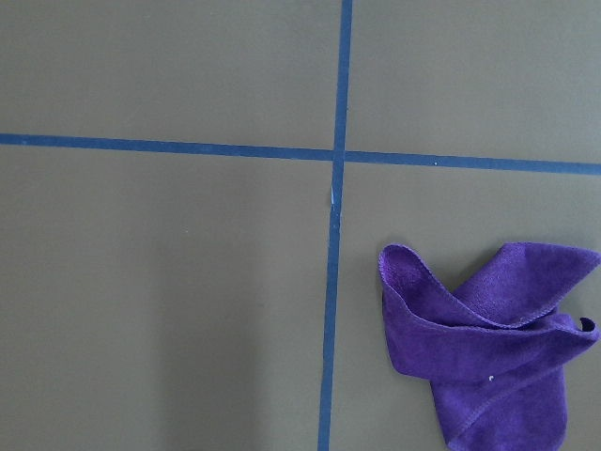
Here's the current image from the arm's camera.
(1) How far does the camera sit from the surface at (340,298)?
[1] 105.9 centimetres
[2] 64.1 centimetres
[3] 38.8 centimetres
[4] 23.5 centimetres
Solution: 3
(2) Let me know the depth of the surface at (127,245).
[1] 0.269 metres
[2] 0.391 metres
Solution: 2
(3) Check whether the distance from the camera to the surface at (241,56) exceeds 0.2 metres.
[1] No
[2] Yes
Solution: 2
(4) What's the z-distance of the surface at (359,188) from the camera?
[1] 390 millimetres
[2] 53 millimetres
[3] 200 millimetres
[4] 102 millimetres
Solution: 1
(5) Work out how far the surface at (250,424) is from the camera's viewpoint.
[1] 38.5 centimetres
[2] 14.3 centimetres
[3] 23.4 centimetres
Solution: 1
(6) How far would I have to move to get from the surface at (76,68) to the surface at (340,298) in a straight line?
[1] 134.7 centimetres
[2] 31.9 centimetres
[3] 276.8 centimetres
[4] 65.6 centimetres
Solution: 2
